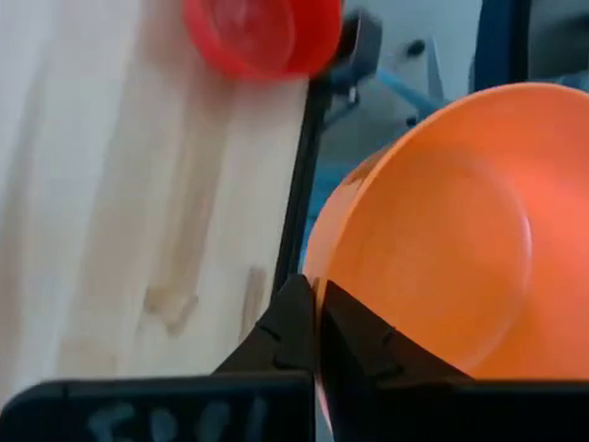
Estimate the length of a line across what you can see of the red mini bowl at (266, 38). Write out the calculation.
Real span ≈ 10.5 cm
Opposite edges: (193, 40), (337, 40)
Span in pixels = 337 - 193 = 144 px
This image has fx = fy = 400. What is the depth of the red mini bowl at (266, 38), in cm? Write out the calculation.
Depth = focal length * real span / span in pixels = 400 * 10.5 / 144 = 29.2 cm
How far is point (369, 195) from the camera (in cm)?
13.3
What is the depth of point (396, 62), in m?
1.615
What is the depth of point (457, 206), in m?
0.141
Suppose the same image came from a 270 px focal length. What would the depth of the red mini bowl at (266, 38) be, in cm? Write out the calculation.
Depth = focal length * real span / span in pixels = 270 * 10.5 / 144 = 19.7 cm
